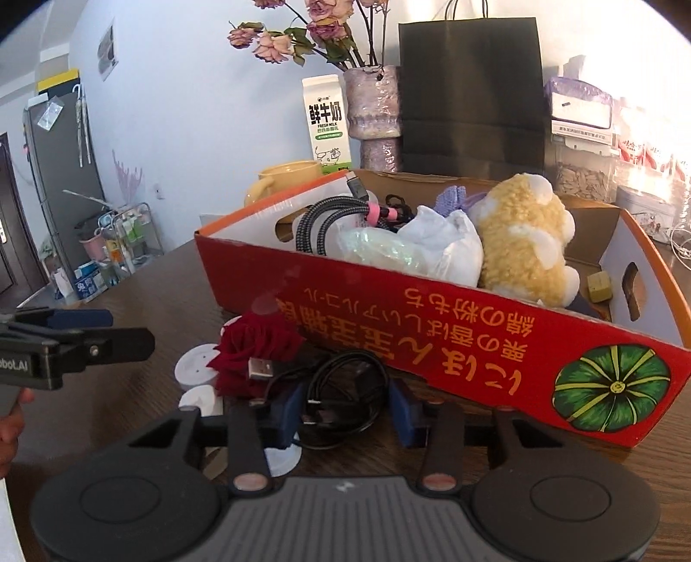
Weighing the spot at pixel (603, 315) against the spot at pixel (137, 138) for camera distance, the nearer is the spot at pixel (603, 315).
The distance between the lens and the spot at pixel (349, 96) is 516 mm.
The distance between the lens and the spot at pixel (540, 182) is 162 mm.
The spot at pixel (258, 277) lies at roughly 205 mm from the camera.
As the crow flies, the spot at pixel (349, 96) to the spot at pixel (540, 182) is 500 mm.
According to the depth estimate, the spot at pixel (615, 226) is 229 mm from the camera.
